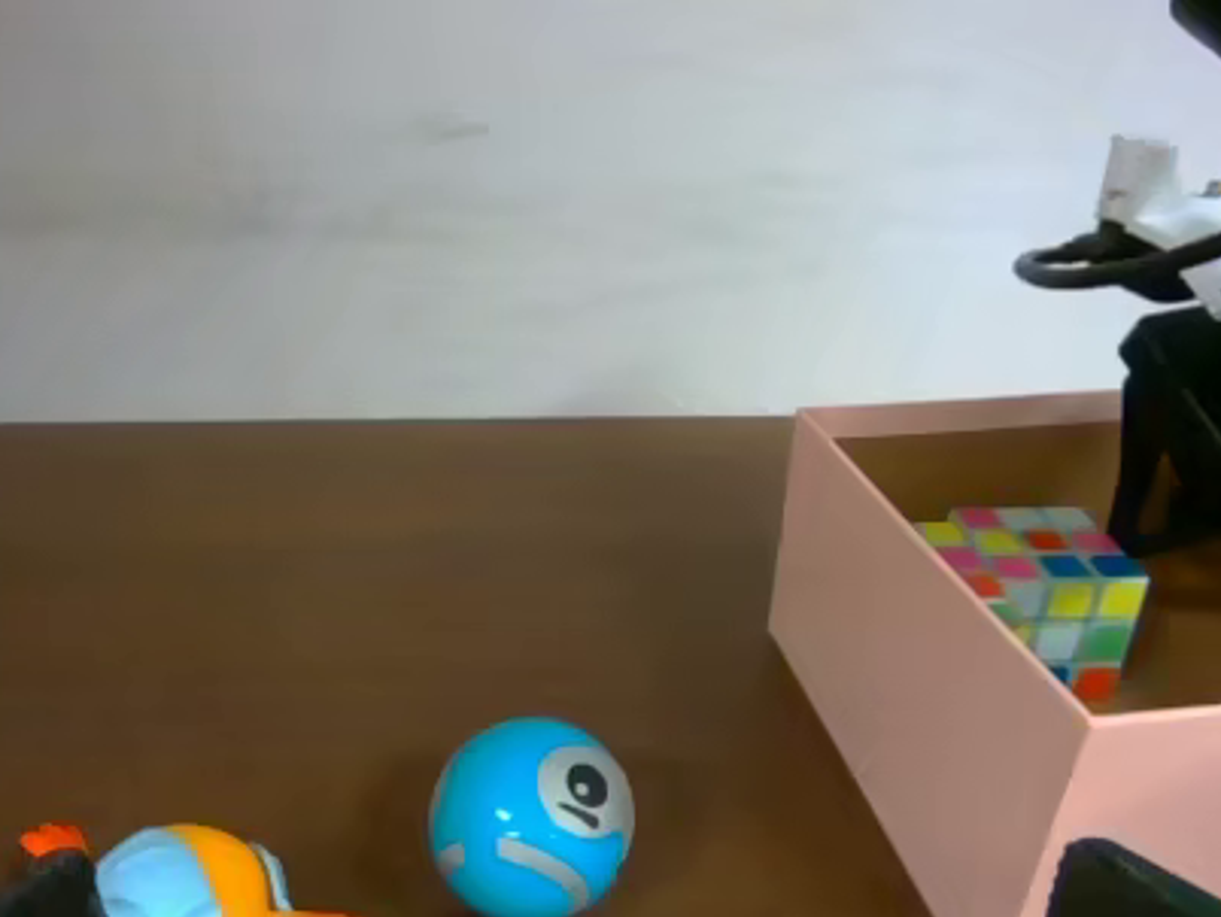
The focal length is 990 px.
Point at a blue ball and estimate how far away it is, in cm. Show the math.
Location: (530, 800)
Edges: (429, 821), (633, 821)
Size in the image = 633 − 429 = 204 px
Actual size ≈ 5.6 cm
Distance = focal length × actual size ÷ size in the image = 990 × 5.6 ÷ 204 = 27.2 cm
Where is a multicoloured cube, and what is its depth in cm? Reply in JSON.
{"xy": [1055, 578], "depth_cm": 32.7}
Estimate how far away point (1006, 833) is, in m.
0.26
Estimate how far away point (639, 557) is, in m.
0.48
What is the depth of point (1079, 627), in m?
0.33
